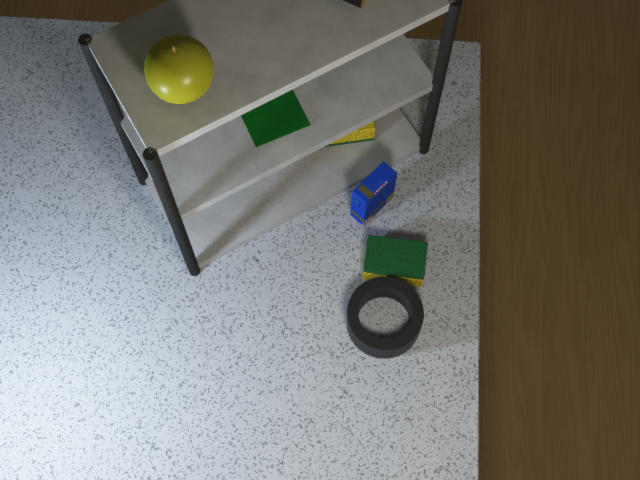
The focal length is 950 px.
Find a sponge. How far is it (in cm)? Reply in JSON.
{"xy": [395, 259], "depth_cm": 136.2}
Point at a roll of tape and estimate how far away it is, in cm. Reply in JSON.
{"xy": [386, 291], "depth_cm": 135.6}
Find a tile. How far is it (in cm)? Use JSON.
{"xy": [275, 119], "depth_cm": 126.0}
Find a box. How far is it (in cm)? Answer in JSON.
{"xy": [373, 193], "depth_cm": 134.8}
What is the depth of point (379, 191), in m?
1.35
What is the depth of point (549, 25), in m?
2.49
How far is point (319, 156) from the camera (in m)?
1.45
